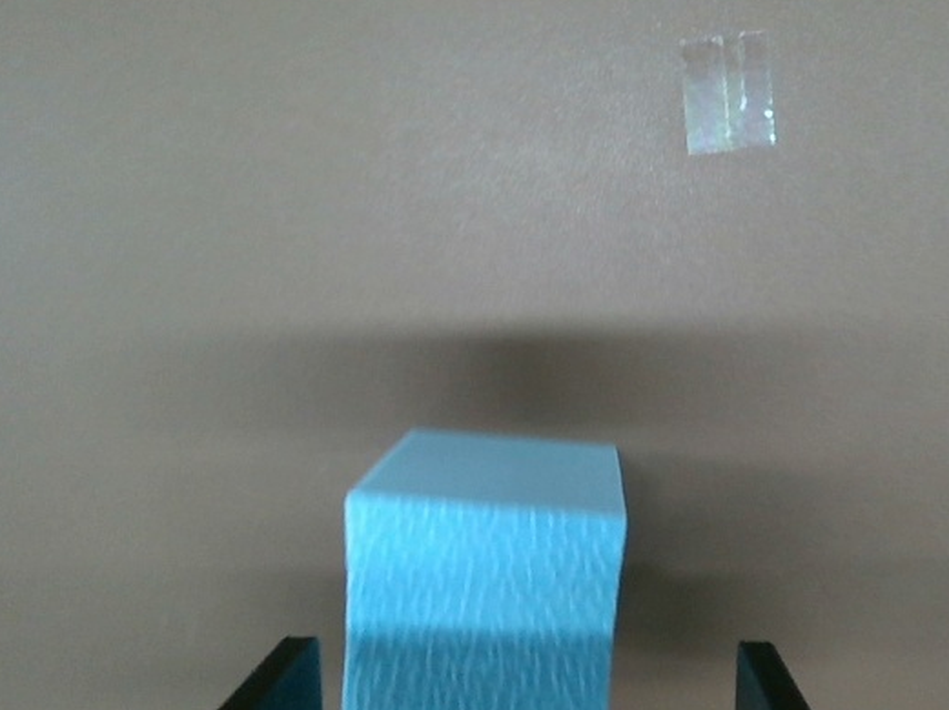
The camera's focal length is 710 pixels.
the tape seen at [727, 95] left/right of gripper: Right
the blue block seen at [483, 621] position wrt fingertips: Left: 1 centimetre, up: 2 centimetres and back: 2 centimetres
tool tip to the tape seen at [727, 95] along axis: 4 centimetres
wrist frame vert delta from the gripper's centerline to the tape seen at [727, 95]: Up: 14 centimetres
